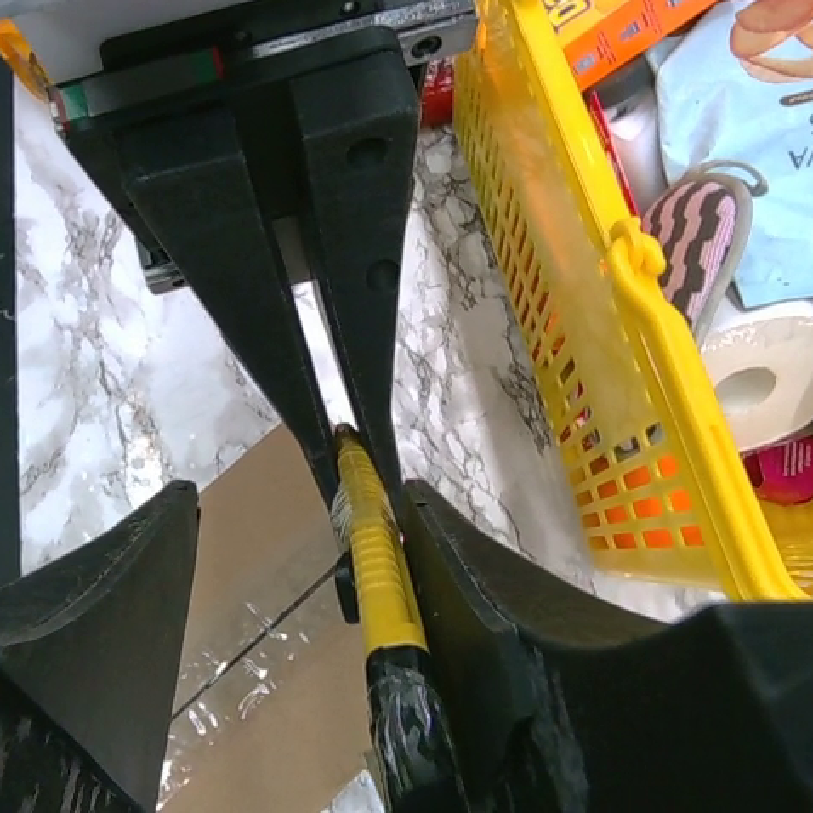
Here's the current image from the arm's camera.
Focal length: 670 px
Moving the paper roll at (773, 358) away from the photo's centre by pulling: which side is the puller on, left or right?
right
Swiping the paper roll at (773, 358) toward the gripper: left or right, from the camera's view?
left
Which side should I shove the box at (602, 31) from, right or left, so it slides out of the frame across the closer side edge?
left
